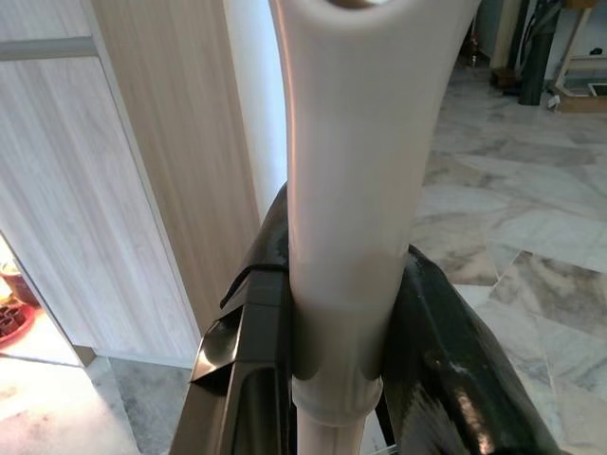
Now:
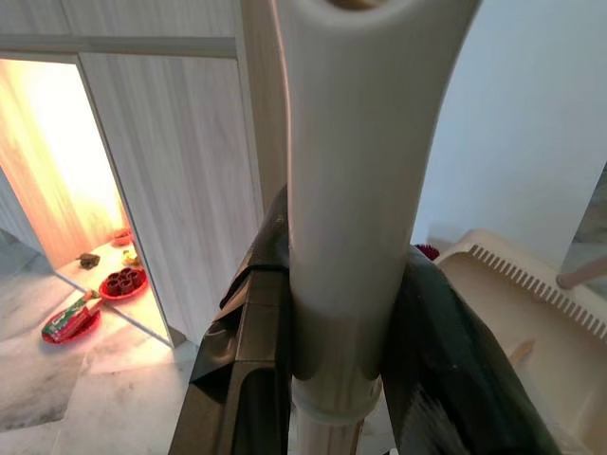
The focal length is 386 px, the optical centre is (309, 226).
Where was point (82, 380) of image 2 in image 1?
out of view
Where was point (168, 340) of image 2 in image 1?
[76, 362]
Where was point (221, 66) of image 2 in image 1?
[83, 64]
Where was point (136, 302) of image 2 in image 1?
[24, 339]
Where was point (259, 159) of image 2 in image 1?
[139, 145]
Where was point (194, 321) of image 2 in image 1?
[103, 328]
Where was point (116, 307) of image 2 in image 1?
[2, 351]
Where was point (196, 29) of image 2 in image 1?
[49, 31]
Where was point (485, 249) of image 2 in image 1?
hidden
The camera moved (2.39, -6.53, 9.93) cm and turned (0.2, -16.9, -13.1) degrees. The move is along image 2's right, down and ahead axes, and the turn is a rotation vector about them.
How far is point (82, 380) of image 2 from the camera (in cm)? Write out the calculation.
Same point in image 1: out of view, so can't triangulate
Estimated depth ≈ 98.3 cm
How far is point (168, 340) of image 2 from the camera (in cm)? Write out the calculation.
Same point in image 1: (76, 362)
Lens distortion: small
Without the rotation = (76, 362) rotated by (-0.2, 16.9, 13.1) degrees = (190, 309)
Parallax in y = 309 - 340 = -31 px
Pixels from centre = 309 - 226 = 83 px
Depth = (focal length · move down - pixels from centre · move ahead) / parallax = (386 · (-6.53) - 83 · 9.93) / (-31) = (-2520.58 - 824.19) / (-31) = -3344.77 / (-31) = 107.9 cm
